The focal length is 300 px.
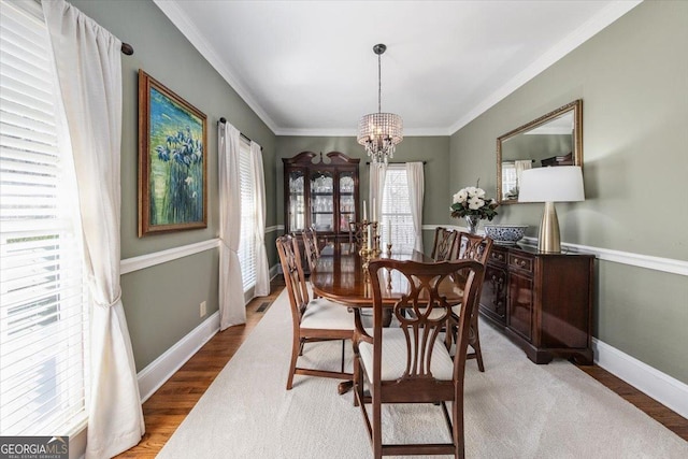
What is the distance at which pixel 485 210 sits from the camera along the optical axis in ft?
11.3

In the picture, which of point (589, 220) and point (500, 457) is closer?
point (500, 457)

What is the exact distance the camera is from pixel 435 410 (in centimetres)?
174

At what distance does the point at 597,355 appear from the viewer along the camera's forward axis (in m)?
2.28

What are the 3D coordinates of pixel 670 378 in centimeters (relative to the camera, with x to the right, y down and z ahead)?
(198, 91, 180)

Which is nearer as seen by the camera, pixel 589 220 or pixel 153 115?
pixel 153 115

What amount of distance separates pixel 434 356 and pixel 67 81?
2049mm

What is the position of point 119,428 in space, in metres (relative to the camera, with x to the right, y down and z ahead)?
(-1.11, 0.98, 1.47)

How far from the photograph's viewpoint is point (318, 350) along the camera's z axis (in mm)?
2479

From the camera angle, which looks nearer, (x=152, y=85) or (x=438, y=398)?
(x=438, y=398)

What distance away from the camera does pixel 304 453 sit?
1.44 metres

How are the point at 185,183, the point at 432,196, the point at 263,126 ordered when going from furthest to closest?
1. the point at 432,196
2. the point at 263,126
3. the point at 185,183

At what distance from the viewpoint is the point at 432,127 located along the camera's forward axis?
5.27 m

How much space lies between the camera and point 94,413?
1.39 metres

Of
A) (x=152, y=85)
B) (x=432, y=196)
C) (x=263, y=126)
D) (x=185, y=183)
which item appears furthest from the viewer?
(x=432, y=196)

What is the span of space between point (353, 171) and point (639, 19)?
3.66m

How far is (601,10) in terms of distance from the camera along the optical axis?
2184 mm

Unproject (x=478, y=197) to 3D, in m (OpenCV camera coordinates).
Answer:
(1.54, -0.37, 3.39)

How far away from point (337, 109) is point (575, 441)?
417cm

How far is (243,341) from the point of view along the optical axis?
2.69 metres

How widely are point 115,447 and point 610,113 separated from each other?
3.71 meters

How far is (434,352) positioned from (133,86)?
2.28 metres

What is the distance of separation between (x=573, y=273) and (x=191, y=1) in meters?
3.46
